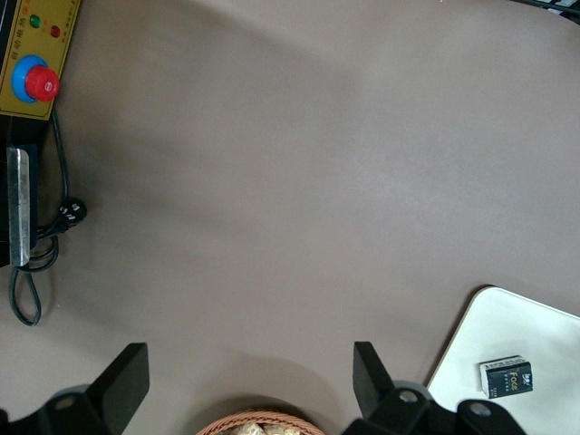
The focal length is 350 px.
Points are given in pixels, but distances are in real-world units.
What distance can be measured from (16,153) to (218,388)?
0.444m

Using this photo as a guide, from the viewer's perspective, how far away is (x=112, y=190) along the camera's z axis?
1.721ft

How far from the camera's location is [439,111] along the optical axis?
1.609 ft

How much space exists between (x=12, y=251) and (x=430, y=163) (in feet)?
1.916

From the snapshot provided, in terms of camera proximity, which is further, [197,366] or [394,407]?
[197,366]

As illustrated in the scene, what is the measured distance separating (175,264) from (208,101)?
247 mm

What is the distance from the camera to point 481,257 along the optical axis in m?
0.523

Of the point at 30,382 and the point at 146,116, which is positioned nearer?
the point at 146,116

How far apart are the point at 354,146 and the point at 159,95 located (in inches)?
11.36

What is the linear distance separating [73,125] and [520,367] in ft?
2.491

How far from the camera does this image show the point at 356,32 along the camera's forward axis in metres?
0.477

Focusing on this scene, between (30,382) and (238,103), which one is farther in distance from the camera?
(30,382)

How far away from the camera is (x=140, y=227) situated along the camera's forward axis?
0.532 m

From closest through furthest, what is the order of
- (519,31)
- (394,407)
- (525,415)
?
(394,407)
(519,31)
(525,415)

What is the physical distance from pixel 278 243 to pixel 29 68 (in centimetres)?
38.7

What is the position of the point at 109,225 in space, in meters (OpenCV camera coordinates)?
(-0.280, 0.004, 0.534)

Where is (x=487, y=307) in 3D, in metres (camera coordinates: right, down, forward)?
(0.295, 0.129, 0.529)

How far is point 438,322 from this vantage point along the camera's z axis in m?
0.543

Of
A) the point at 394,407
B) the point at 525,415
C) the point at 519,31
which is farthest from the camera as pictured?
the point at 525,415

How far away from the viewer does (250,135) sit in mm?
504

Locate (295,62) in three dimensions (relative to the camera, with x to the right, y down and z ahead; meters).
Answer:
(0.005, -0.221, 0.487)

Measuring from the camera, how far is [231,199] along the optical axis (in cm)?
52.0

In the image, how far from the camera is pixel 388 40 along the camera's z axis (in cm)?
47.7
